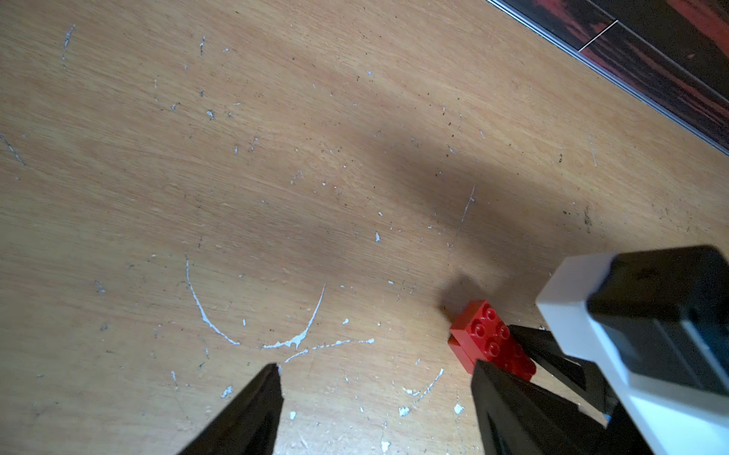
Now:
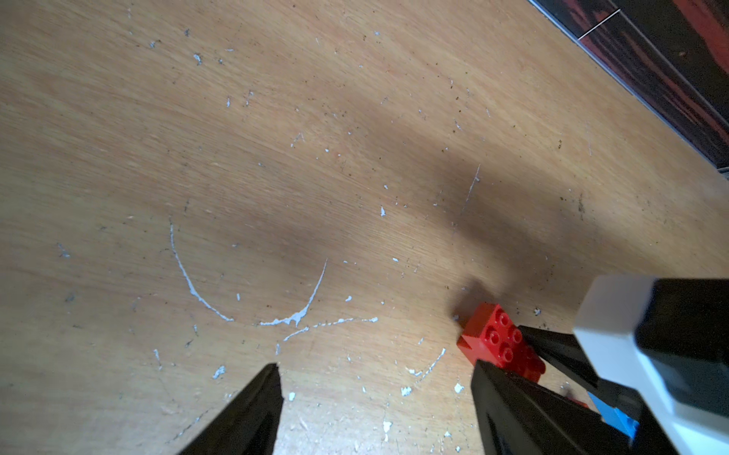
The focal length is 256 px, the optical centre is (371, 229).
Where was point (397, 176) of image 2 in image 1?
[391, 202]
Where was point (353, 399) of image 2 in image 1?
[351, 419]
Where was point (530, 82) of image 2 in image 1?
[525, 100]
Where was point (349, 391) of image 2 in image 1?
[347, 410]
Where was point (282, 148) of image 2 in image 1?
[283, 185]
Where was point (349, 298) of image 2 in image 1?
[347, 321]
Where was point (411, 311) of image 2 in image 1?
[407, 332]
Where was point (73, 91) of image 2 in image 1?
[111, 153]
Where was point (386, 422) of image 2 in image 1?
[384, 442]
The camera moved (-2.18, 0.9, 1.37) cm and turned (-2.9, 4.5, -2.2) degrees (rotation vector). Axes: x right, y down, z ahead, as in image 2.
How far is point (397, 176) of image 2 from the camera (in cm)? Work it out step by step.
Same point in image 1: (391, 202)
Lens distortion: small
Without the rotation = (391, 202) rotated by (2.9, -4.5, 2.2) degrees = (372, 189)
Disparity in x = 372 - 397 = -25 px
Pixels from centre = 372 - 371 = 1 px
Depth = (focal length * move right - pixels from centre * move ahead) / disparity = (256 * (-2.18) - 1 * 1.37) / (-25) = (-558.08 - 1.37) / (-25) = -559.45 / (-25) = 22.4 cm
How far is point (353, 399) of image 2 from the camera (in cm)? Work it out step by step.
Same point in image 1: (351, 419)
Lens distortion: small, but non-square pixels can throw off triangulation
Depth by eye: about 18.1 cm
